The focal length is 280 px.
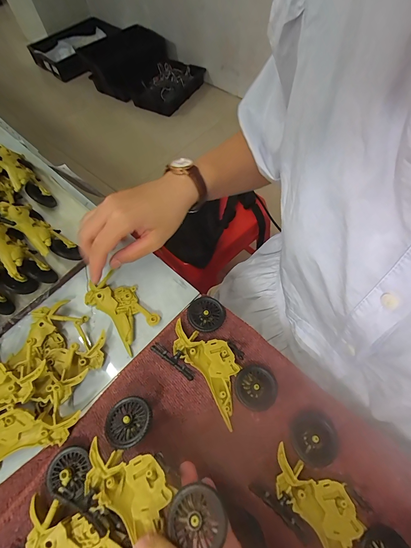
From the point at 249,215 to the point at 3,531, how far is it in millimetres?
685

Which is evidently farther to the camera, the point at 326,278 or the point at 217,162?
the point at 217,162

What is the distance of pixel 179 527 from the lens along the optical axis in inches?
6.84

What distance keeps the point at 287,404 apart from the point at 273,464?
0.157ft

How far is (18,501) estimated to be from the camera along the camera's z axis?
8.99 inches

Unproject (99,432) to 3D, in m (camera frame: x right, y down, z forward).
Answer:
(-0.093, 0.139, 0.247)

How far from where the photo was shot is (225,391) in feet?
0.83

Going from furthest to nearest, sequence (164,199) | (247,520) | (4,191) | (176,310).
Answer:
(4,191) > (176,310) > (164,199) > (247,520)

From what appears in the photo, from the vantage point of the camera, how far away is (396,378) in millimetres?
219

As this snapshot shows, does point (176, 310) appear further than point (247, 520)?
Yes

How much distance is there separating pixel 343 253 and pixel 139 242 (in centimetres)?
19.0

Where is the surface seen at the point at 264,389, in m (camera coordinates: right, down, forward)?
(0.054, 0.105, 0.256)

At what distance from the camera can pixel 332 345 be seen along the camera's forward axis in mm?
286

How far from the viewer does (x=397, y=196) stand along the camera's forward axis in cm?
17.5

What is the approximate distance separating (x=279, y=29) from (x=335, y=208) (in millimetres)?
139

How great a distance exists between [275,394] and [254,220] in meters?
0.55

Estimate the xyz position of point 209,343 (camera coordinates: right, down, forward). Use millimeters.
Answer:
(4, 68, 276)

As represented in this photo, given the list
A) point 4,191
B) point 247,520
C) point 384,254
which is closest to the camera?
point 384,254

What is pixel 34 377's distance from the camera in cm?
24.3

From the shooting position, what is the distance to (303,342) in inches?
12.65

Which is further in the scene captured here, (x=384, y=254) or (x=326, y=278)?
(x=326, y=278)

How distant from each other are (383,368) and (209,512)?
168 mm

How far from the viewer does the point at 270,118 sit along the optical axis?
0.32m
